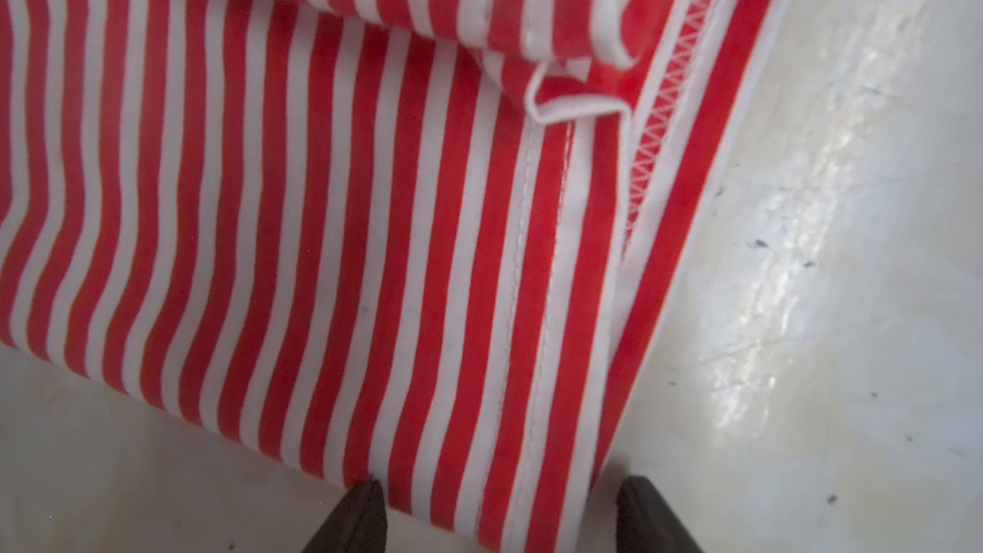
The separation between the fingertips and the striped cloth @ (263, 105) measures 0.087 meters.
